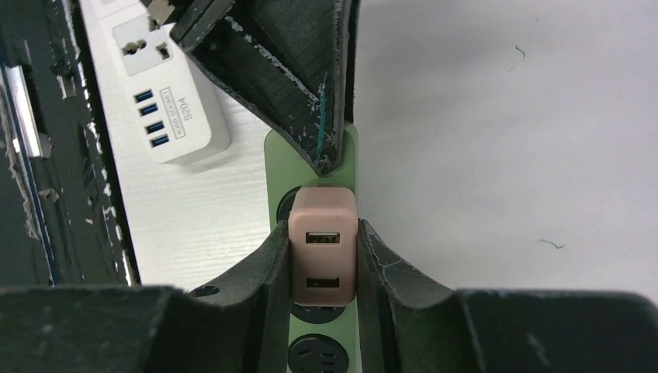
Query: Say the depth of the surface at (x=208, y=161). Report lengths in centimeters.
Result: About 25.0 centimeters from the camera.
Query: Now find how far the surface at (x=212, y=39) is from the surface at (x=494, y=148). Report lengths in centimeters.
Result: About 19.8 centimeters, straight-line.
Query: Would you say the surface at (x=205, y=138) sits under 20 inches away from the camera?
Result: Yep.
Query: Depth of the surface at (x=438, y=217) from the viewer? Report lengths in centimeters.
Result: Roughly 24.0 centimeters from the viewpoint.
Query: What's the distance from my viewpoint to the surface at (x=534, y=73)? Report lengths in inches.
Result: 9.1 inches.
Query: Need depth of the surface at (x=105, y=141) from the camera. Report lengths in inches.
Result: Roughly 10.0 inches from the viewpoint.
